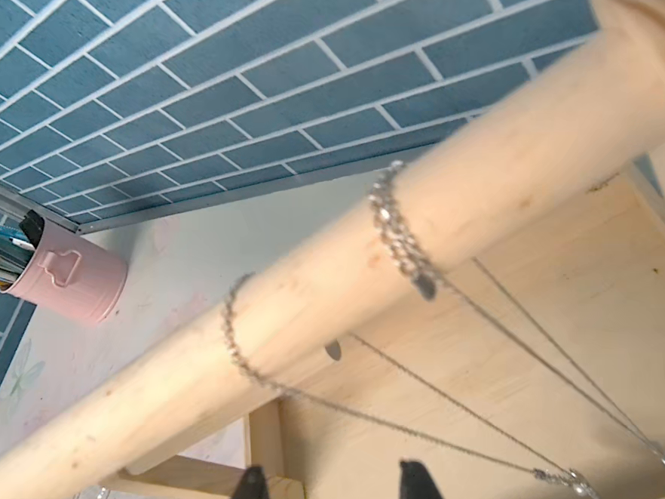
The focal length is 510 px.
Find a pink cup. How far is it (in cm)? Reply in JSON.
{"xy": [74, 276], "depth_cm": 62.1}
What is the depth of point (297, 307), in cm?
9.4
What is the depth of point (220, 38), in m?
0.410
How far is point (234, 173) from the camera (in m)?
0.610
